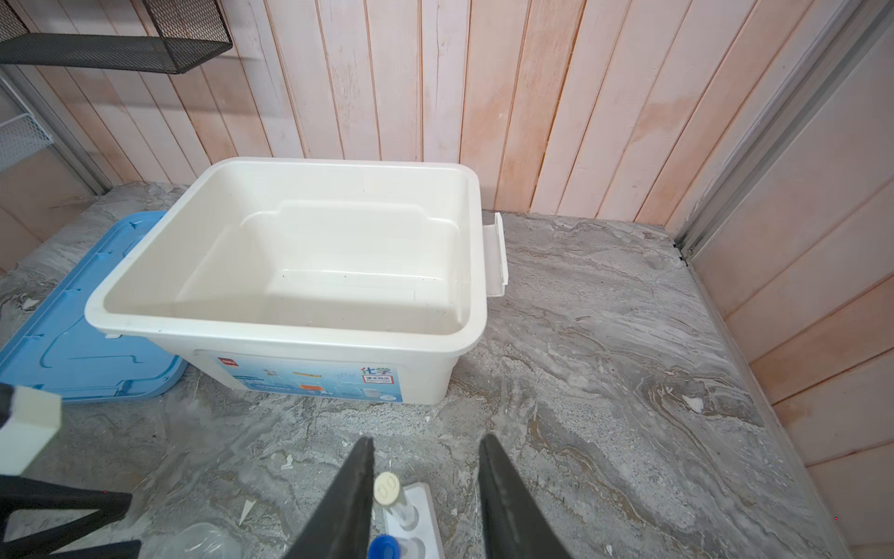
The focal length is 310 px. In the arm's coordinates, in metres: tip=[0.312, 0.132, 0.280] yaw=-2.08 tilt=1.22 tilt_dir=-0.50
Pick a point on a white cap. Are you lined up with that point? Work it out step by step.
White cap: at (386, 486)
Spot straight below the gripper: (431, 537)
Offset right in the image ≈ -0.024 m
Offset up in the image ≈ 0.012 m
Image right, in the arm's axes = (cos(yaw), sin(yaw)) = (cos(-2.08), sin(-2.08)) = (-0.487, -0.873)
Image up, in the arm's axes = (-sin(yaw), cos(yaw)) = (0.873, -0.487)
Move = offset right × image right + offset up × image up = -0.024 × (-0.487, -0.873) + 0.012 × (0.873, -0.487) = (0.022, 0.015) m
Goal = tip + move = (0.312, 0.132) + (0.022, 0.015) = (0.334, 0.147) m
Length of the move = √(0.022² + 0.015²) = 0.027 m
Lined up (within 0.02 m)? 0.027 ≥ 0.02, so no
